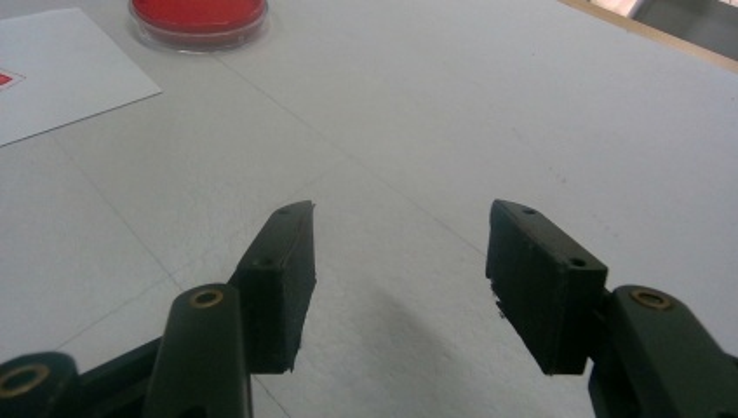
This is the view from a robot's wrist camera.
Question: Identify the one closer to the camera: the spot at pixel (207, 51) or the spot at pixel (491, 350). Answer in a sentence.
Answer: Comparing how far the spot at pixel (207, 51) and the spot at pixel (491, 350) are from the camera, the nearer is the spot at pixel (491, 350).

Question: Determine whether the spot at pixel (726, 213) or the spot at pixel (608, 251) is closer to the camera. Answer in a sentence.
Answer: Comparing how far the spot at pixel (726, 213) and the spot at pixel (608, 251) are from the camera, the nearer is the spot at pixel (608, 251).

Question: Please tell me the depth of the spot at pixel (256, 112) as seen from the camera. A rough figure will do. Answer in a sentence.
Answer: Relative to the camera, the spot at pixel (256, 112) sits at a depth of 19 cm.

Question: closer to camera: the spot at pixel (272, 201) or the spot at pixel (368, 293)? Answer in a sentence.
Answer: Out of the spot at pixel (272, 201) and the spot at pixel (368, 293), closest to the camera is the spot at pixel (368, 293).

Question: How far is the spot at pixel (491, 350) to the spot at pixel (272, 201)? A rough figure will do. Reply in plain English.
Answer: Straight-line distance, the spot at pixel (491, 350) to the spot at pixel (272, 201): 10 cm.

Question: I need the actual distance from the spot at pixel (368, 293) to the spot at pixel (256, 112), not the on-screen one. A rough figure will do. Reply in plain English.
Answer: Straight-line distance, the spot at pixel (368, 293) to the spot at pixel (256, 112): 11 cm.

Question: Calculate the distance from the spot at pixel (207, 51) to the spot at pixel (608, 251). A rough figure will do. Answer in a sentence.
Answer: The spot at pixel (207, 51) and the spot at pixel (608, 251) sit about 23 cm from each other.

